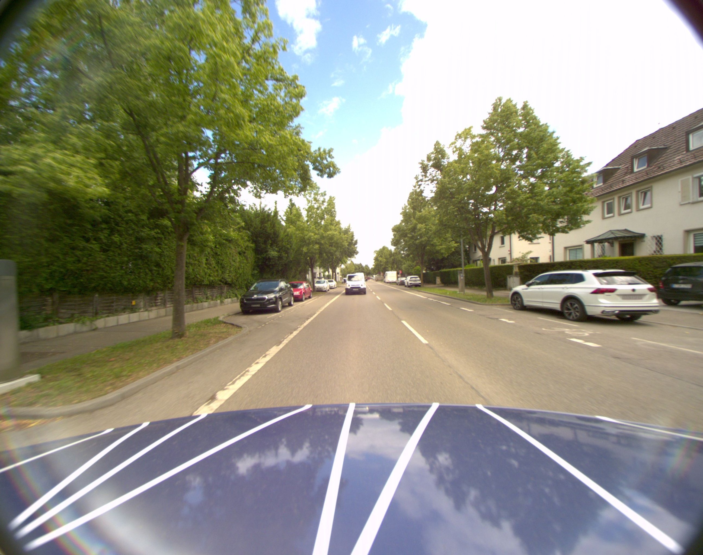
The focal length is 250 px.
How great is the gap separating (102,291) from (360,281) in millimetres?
18744

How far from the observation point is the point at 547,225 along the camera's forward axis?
11.6 m

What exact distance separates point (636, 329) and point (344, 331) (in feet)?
27.8

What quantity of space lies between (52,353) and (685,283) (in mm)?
18694

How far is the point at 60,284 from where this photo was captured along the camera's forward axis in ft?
22.0

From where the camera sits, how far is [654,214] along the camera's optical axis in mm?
14615

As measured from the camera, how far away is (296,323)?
9.23 metres

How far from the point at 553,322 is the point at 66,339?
15.0 metres

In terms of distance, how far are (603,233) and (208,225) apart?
24.8 meters

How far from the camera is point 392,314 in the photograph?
36.3 ft

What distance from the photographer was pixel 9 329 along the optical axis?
355cm

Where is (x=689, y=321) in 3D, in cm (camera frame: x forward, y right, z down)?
(743, 1012, 124)

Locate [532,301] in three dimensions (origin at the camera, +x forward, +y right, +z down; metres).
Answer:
(9.77, 7.11, 0.84)

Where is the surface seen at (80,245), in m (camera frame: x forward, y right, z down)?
(7.22, -7.96, -1.01)

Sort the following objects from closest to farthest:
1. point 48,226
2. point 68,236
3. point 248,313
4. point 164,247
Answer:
point 48,226
point 68,236
point 164,247
point 248,313

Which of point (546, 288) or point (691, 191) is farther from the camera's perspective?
point (691, 191)

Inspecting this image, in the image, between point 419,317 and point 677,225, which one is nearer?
point 419,317

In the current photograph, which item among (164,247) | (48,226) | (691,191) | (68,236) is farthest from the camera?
(691,191)

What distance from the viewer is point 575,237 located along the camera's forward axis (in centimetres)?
2027

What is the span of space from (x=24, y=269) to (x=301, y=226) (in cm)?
1668

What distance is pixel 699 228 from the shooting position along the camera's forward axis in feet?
41.6

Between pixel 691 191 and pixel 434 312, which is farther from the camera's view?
pixel 691 191

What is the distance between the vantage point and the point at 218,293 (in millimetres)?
14456
